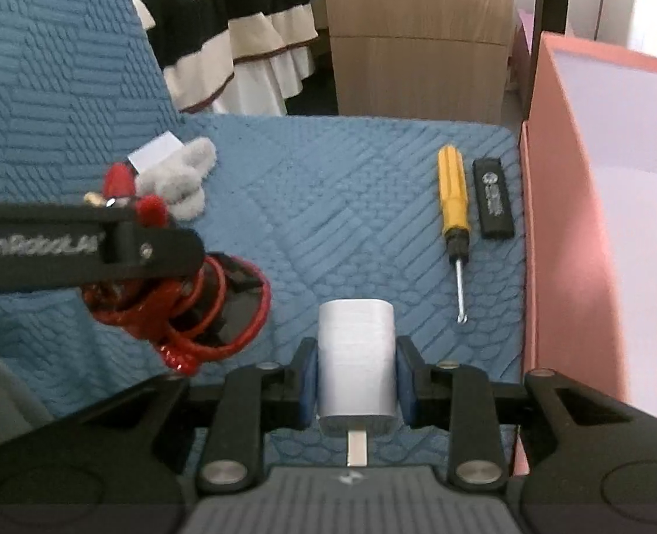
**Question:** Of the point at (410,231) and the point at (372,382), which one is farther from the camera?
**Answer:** the point at (410,231)

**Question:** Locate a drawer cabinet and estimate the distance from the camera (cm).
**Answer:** (419,10), 76.2 cm

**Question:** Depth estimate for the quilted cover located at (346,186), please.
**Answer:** 34.9 cm.

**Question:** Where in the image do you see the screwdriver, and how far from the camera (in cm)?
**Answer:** (454,201), 29.9 cm

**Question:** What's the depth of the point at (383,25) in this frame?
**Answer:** Roughly 81.0 cm from the viewpoint.

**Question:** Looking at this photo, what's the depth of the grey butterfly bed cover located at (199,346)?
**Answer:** No grey butterfly bed cover in view, so I can't say.

